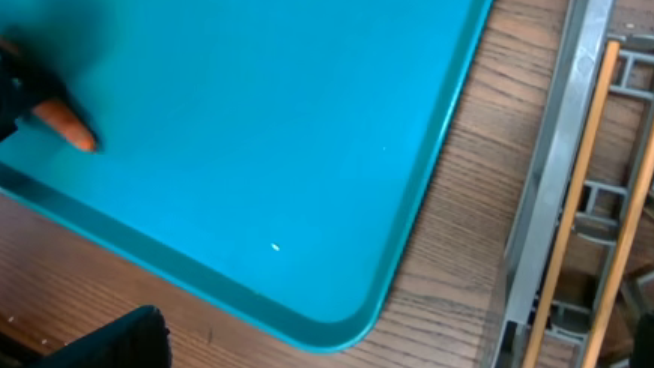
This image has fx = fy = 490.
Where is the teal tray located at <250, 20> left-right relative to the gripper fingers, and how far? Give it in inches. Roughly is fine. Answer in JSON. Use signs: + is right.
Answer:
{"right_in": -4}
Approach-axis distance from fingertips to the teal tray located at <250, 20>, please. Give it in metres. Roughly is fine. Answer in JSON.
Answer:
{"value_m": 0.27}
